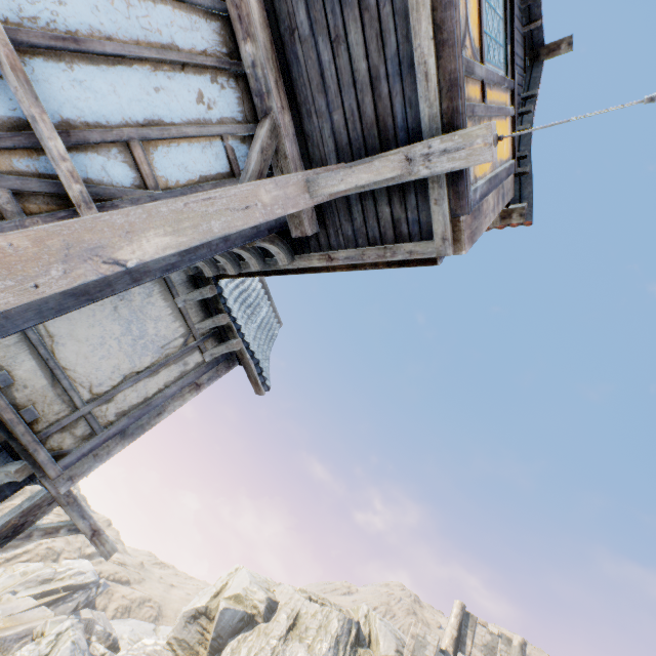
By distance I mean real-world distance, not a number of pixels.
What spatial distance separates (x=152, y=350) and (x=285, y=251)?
2656 millimetres

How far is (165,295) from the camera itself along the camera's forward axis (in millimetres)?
5090

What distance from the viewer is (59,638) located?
81.8 ft

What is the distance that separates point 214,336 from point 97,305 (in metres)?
1.80

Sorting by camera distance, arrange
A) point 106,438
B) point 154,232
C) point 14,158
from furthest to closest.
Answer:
point 106,438 > point 14,158 > point 154,232

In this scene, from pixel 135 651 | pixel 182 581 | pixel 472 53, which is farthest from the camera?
pixel 182 581

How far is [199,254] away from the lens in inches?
113

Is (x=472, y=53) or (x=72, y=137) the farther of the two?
(x=472, y=53)

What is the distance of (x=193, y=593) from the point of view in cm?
6134

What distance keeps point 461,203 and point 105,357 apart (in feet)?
15.4

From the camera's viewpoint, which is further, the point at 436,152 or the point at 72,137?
the point at 436,152

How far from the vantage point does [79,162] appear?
2.19m

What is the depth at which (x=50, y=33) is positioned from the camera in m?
2.01

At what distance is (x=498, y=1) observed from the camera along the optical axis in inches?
141

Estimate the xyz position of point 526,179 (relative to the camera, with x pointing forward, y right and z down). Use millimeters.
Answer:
(5312, 3212, -2399)

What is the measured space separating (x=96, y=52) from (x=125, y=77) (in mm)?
195

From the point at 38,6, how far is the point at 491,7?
390 cm

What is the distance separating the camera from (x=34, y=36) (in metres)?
1.95

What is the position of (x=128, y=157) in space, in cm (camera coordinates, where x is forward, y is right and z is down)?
(243, -148, -126)

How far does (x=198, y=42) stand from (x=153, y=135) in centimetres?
105

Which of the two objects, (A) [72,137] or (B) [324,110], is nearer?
(A) [72,137]

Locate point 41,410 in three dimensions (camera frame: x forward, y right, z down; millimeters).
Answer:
(3904, -3410, 982)

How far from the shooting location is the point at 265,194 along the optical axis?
222cm
